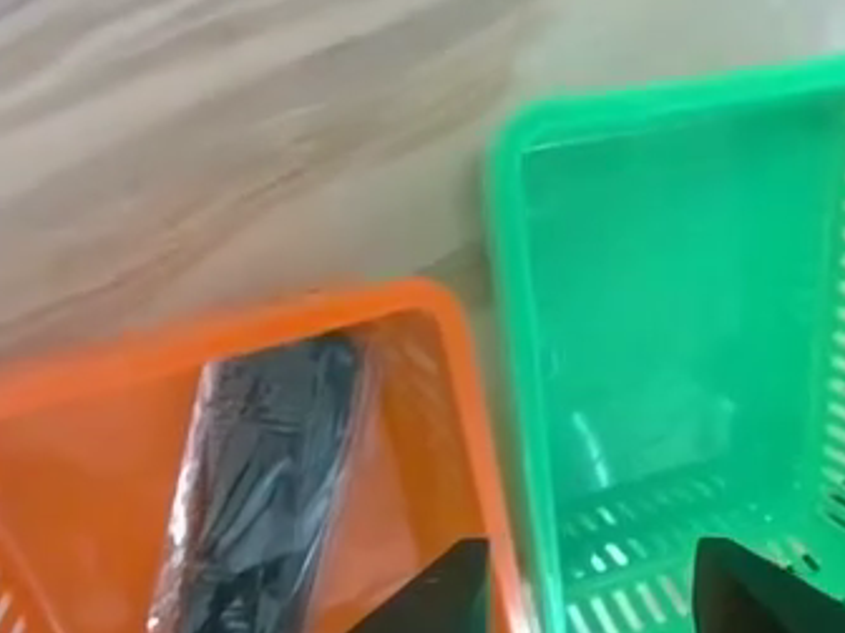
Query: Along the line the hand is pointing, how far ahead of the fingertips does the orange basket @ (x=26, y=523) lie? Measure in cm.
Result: 6.1 centimeters
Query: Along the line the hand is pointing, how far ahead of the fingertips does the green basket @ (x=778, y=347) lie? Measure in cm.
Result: 12.0 centimeters
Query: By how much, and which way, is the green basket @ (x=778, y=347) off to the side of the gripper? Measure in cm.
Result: 5.7 centimeters right
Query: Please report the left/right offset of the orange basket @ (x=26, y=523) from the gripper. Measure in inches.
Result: 4.7 inches left
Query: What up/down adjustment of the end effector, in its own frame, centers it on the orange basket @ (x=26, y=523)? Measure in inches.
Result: 0.9 inches down
